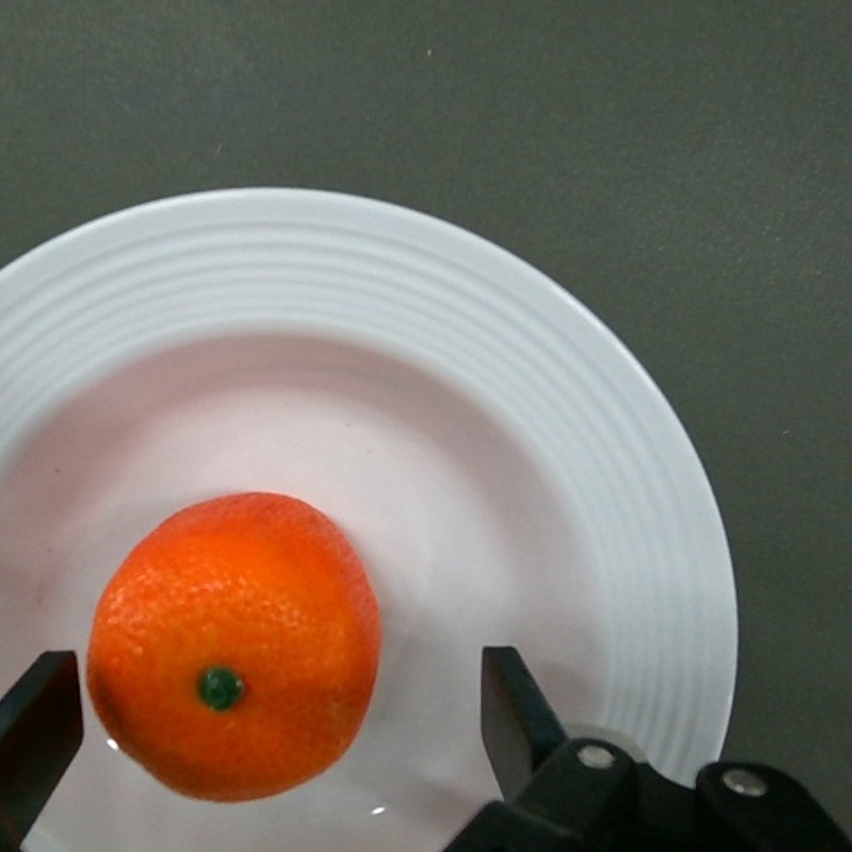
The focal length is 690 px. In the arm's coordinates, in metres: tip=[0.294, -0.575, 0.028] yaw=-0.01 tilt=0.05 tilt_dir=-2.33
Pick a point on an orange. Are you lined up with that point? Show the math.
Orange: at (236, 643)
Going straight down, the gripper lands at: (283, 693)
Error right in the image ~ -0.005 m
Error up in the image ~ 0.025 m
Image right, in the arm's axes = (cos(yaw), sin(yaw)) = (cos(-0.01), sin(-0.01)) = (1.000, -0.010)
Image up, in the arm's axes = (-sin(yaw), cos(yaw)) = (0.010, 1.000)
Move = error right * image right + error up * image up = -0.005 * (1.000, -0.010) + 0.025 * (0.010, 1.000) = (-0.005, 0.025) m
Goal = tip + move = (0.294, -0.575) + (-0.005, 0.025) = (0.289, -0.550) m
Distance to move = sqrt((-0.005)**2 + 0.025**2) = 0.025 m
Lined up (within 0.02 m)? 0.025 >= 0.02, so no
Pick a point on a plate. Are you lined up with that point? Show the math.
Plate: at (343, 354)
Going straight down, the gripper lands at: (283, 693)
Error right in the image ~ 0.016 m
Error up in the image ~ 0.080 m
Image right, in the arm's axes = (cos(yaw), sin(yaw)) = (cos(-0.01), sin(-0.01)) = (1.000, -0.010)
Image up, in the arm's axes = (-sin(yaw), cos(yaw)) = (0.010, 1.000)
Move = error right * image right + error up * image up = 0.016 * (1.000, -0.010) + 0.080 * (0.010, 1.000) = (0.017, 0.080) m
Goal = tip + move = (0.294, -0.575) + (0.017, 0.080) = (0.311, -0.495) m
Distance to move = sqrt(0.017**2 + 0.080**2) = 0.082 m
Lined up (within 0.02 m)? 0.082 >= 0.02, so no
